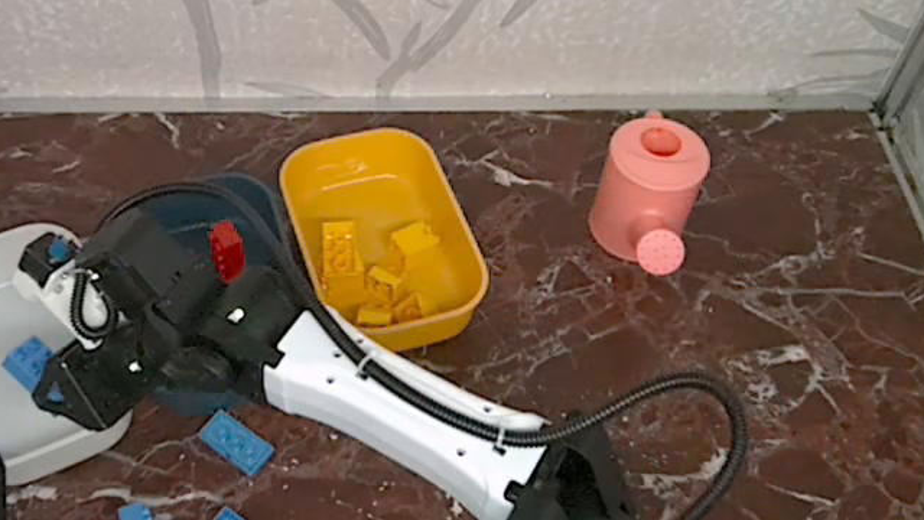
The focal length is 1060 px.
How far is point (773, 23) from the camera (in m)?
1.199
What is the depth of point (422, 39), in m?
1.212
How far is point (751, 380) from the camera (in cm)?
100.4
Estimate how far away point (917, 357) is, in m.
1.019
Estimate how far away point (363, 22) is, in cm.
119.2
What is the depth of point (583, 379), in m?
1.005
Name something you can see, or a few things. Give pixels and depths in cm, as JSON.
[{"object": "blue lego brick upright", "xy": [137, 517], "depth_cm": 89.4}, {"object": "blue lego brick", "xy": [243, 442], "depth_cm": 95.9}, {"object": "pink toy watering can", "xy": [656, 165], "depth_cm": 102.2}]
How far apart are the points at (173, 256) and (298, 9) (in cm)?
51.2
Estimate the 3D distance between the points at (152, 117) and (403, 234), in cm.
34.0
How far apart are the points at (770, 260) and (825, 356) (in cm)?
11.8
